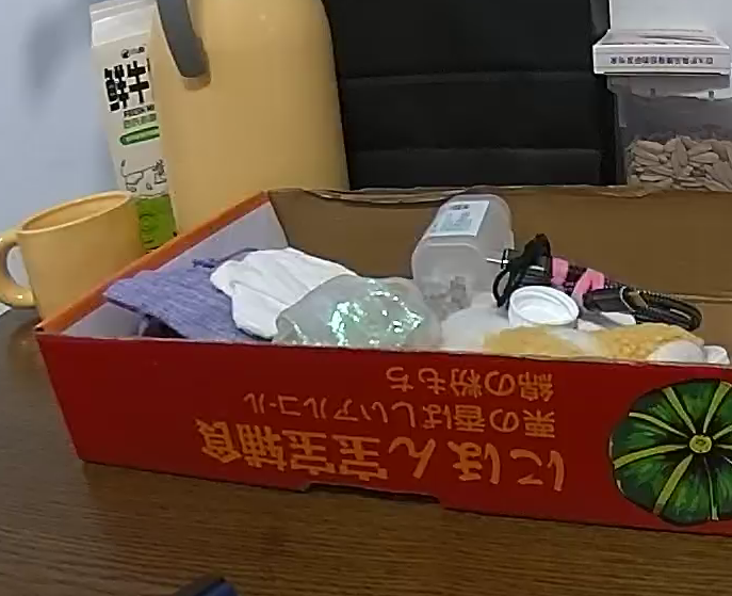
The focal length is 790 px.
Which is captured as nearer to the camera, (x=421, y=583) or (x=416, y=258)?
(x=421, y=583)

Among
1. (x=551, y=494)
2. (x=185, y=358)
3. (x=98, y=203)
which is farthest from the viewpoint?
(x=98, y=203)

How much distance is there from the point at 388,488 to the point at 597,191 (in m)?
0.23

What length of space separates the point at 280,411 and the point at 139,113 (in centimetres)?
45.7

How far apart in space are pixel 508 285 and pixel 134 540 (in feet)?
0.63

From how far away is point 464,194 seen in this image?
472 millimetres

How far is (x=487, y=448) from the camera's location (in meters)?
0.27

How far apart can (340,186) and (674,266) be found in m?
0.26

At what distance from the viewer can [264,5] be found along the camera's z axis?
525 mm

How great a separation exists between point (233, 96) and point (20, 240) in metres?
0.19

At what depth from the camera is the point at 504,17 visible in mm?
581

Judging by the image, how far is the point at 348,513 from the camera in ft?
0.99

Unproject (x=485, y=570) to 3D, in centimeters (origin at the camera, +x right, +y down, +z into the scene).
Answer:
(4.0, 9.4, 26.0)

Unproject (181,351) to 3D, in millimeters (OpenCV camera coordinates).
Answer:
(-73, 20, 309)

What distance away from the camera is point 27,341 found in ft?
1.82

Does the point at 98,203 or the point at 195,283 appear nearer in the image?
the point at 195,283

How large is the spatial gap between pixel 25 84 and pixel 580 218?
0.78 metres

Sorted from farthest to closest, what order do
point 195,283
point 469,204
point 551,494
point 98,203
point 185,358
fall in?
1. point 98,203
2. point 469,204
3. point 195,283
4. point 185,358
5. point 551,494

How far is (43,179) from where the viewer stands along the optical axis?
38.56 inches

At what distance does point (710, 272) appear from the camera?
0.43 m

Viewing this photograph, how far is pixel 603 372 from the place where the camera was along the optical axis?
0.24m

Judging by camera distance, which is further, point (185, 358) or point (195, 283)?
point (195, 283)

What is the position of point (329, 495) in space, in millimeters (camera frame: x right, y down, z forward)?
(-16, 79, 315)
